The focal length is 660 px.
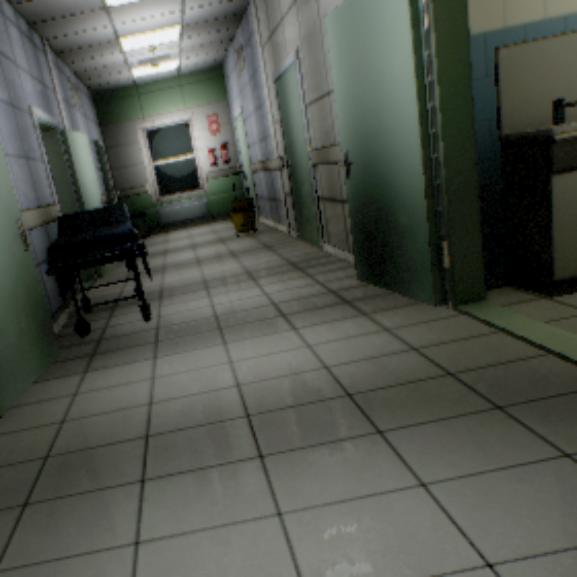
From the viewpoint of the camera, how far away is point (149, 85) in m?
15.7

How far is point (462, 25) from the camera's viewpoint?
419 centimetres

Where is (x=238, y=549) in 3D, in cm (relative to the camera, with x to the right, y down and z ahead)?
(-16, 83, 199)

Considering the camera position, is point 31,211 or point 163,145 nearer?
point 31,211

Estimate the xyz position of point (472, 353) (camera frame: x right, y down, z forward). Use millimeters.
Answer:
(934, 365, 3548)

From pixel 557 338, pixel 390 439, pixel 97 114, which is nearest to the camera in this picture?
pixel 390 439

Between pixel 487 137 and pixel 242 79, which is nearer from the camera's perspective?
pixel 487 137

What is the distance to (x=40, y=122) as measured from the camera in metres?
7.94

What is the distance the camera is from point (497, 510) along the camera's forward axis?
2.03 meters

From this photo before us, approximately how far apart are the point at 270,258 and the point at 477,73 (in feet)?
13.5

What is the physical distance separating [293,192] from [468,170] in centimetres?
541

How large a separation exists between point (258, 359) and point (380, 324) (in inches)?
34.1

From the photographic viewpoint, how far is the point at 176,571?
1.90 m

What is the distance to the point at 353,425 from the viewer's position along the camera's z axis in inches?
112

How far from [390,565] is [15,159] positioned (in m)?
5.53

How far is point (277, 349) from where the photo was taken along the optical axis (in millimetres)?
4243

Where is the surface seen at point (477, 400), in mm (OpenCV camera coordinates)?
(795, 504, 2911)

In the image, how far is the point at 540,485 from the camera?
2.14 m

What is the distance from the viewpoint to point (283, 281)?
665 centimetres

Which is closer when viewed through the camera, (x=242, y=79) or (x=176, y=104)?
(x=242, y=79)

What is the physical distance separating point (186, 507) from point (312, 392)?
1171mm

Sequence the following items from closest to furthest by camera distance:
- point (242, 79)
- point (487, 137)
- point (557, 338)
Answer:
point (557, 338) < point (487, 137) < point (242, 79)

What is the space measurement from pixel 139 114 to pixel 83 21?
261 inches
